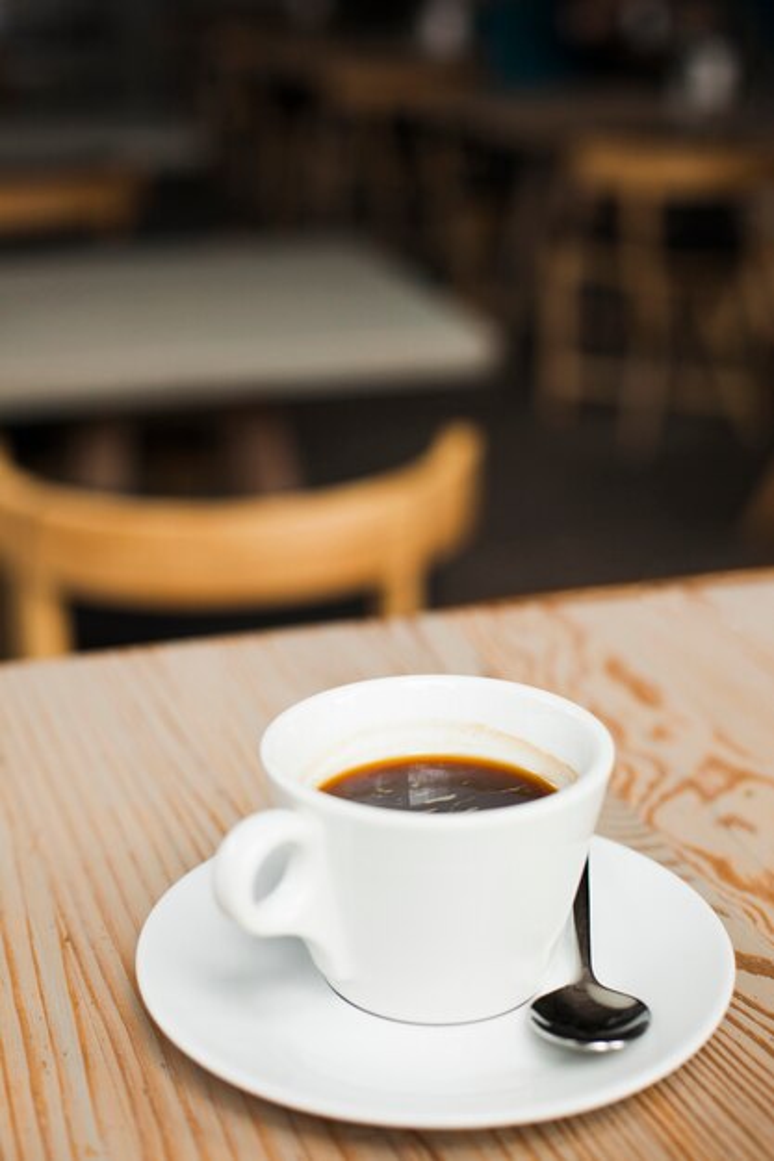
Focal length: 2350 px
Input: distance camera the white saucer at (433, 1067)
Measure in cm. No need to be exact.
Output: 55 cm.
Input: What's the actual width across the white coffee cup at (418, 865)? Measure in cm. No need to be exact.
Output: 9 cm.
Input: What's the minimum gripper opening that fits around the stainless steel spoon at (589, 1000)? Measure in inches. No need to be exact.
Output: 1 in.
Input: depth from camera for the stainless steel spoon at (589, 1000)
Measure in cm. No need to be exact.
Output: 57 cm.
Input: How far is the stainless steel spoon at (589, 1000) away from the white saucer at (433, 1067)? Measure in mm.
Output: 44 mm.
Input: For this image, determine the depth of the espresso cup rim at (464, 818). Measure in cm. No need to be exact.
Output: 55 cm.
